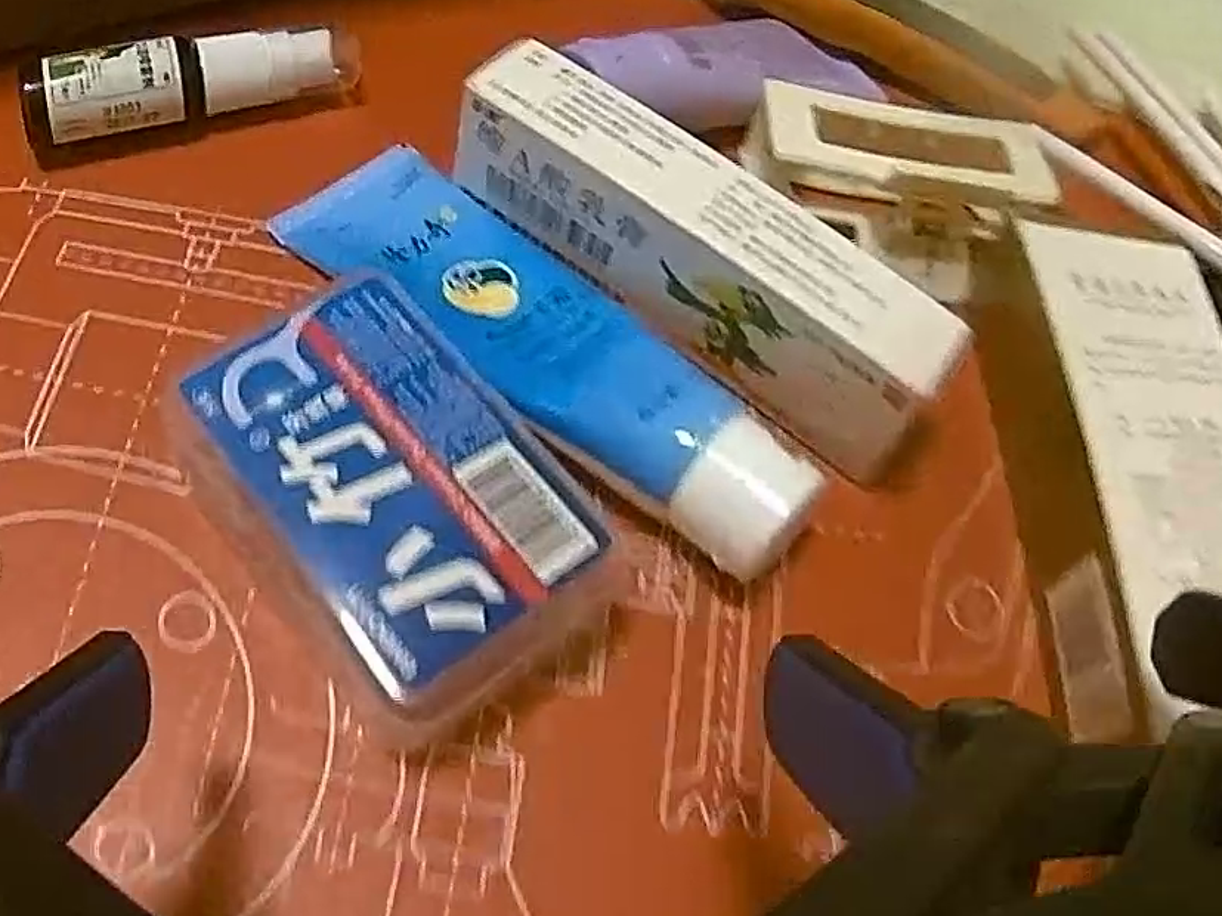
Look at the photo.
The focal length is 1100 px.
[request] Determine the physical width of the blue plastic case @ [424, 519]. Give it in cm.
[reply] The blue plastic case @ [424, 519]: about 5.2 centimeters.
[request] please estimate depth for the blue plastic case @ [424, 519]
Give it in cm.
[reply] Its depth is about 19.5 centimeters.
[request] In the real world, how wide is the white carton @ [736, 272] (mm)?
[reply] Somewhere near 42 millimeters.
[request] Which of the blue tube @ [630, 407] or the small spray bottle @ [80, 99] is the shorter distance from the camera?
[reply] It's the blue tube.
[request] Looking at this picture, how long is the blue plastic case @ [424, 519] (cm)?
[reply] 8.2 centimeters.
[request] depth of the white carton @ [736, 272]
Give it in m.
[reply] The white carton @ [736, 272] sits about 0.228 meters away.
